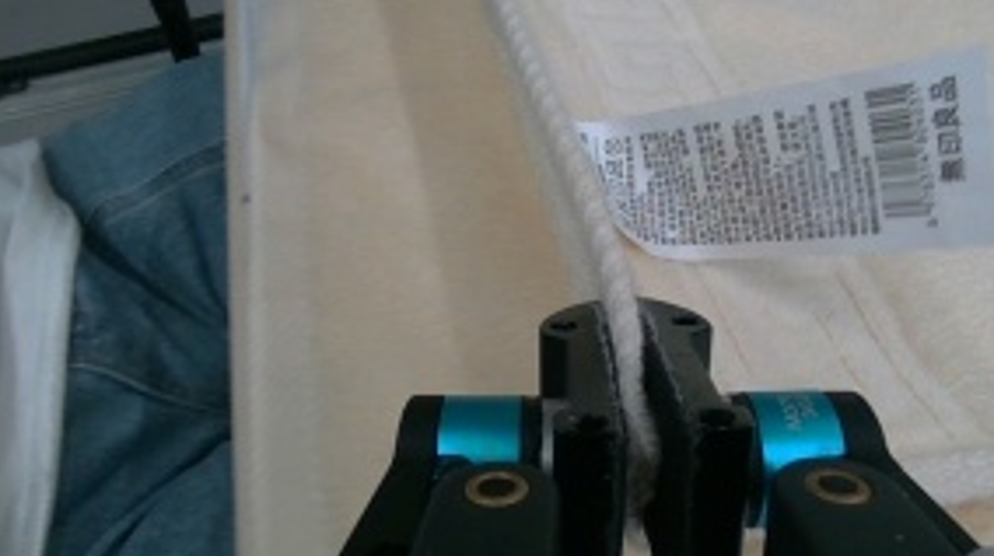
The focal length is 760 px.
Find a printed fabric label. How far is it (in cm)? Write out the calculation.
Pixel: (792, 155)
Edges: (778, 93), (806, 244)
Size in the image = √((806 - 778)² + (244 - 93)²) = 154 px
Physical size ≈ 3.5 cm
Distance from the camera = focal length · physical size / size in the image = 760 · 3.5 / 154 = 17.3 cm
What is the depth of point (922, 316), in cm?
18.4
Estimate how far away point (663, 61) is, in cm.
24.5
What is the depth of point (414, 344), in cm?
19.0
